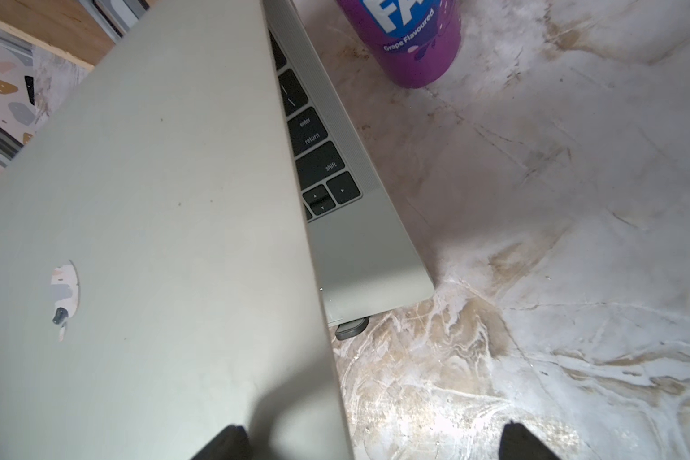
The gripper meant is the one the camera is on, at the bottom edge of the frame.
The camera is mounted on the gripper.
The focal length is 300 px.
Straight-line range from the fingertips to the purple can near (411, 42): 211 millimeters.
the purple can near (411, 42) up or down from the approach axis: Up.
